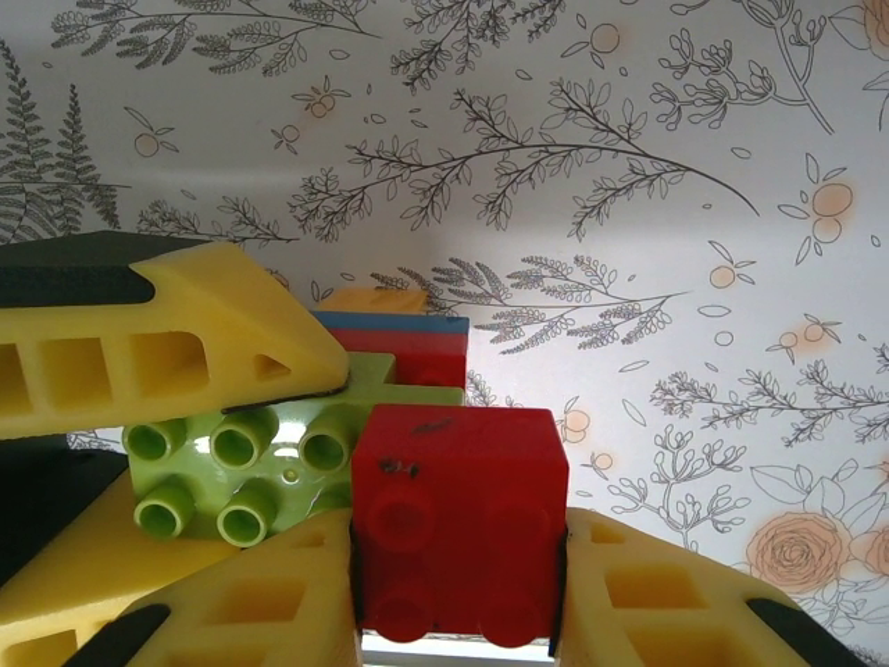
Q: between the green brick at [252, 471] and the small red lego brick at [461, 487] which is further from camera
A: The green brick
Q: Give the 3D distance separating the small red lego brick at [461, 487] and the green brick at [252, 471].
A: Around 46 millimeters
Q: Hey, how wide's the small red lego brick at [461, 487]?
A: Around 30 millimeters
